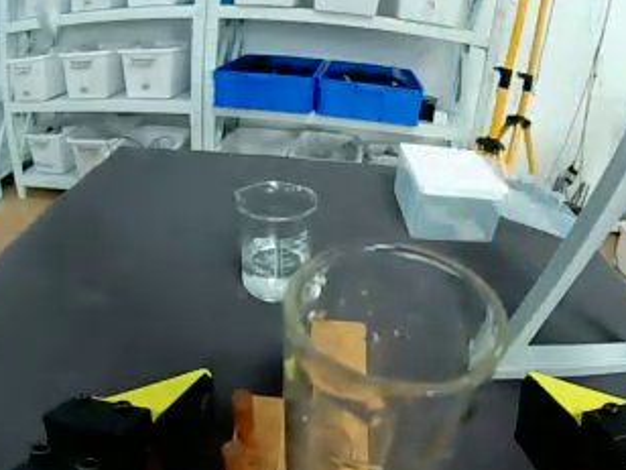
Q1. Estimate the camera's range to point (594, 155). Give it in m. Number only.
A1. 2.208

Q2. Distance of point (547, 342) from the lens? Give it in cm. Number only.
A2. 31.9

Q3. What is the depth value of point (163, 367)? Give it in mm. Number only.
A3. 285

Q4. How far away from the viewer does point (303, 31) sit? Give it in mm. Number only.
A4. 2026

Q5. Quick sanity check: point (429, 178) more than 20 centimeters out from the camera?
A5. Yes.

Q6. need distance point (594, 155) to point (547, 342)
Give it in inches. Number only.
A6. 98.4

